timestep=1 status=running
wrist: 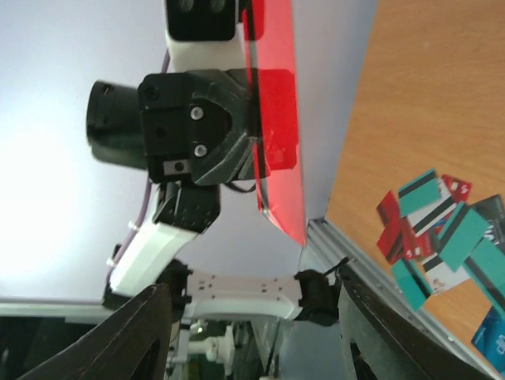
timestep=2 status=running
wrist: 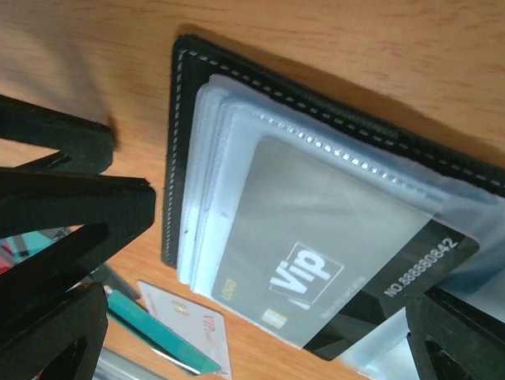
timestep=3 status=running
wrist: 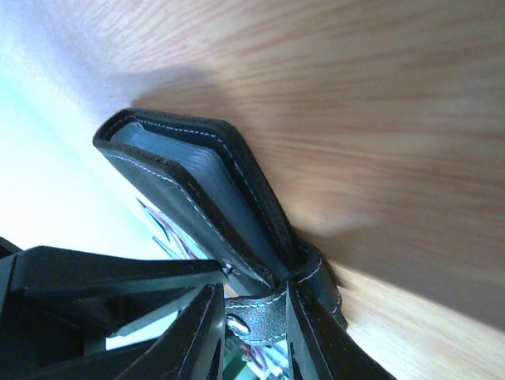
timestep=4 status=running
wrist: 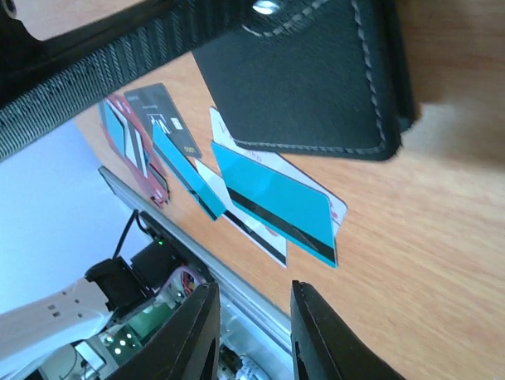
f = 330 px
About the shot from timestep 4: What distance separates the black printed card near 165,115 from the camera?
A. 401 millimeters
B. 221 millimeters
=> B.
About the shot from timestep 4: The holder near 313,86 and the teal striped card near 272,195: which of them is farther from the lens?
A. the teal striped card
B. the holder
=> A.
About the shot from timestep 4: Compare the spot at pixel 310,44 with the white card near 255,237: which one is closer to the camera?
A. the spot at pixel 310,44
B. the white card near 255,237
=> A.
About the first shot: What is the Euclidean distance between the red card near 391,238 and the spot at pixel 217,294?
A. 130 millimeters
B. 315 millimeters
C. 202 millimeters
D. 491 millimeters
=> B.
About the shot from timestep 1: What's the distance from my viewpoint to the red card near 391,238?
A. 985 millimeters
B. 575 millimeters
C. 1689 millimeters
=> B.
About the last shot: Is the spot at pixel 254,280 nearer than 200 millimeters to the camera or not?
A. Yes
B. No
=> B.
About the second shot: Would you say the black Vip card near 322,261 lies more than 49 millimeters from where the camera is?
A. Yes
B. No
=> A.
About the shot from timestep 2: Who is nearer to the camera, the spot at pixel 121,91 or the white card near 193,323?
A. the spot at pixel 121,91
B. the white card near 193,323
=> A.
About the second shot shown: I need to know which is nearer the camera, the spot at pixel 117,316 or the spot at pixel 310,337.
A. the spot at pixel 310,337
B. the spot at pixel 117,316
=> A.
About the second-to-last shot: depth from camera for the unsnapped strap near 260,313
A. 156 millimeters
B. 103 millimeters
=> B.
